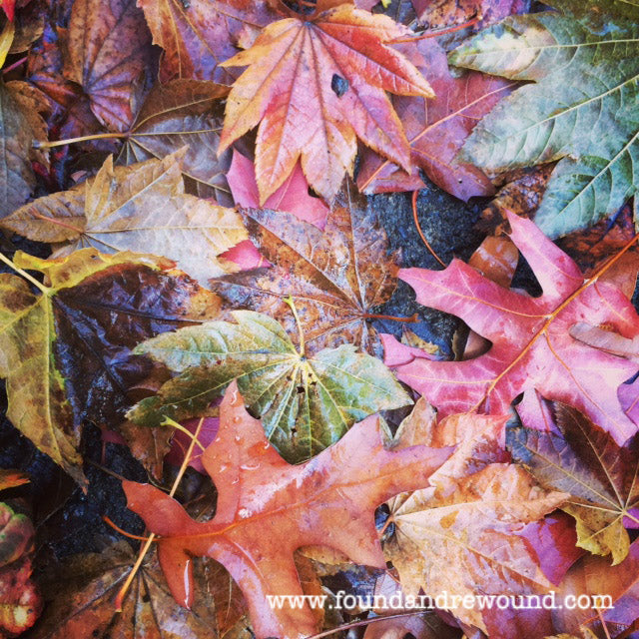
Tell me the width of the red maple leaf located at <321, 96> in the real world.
8 centimeters or so.
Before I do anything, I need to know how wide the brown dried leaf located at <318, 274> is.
roughly 7 centimeters
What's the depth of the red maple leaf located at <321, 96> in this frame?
30 centimeters or so.
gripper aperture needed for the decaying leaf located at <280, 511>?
Around 9 centimeters, I'd say.
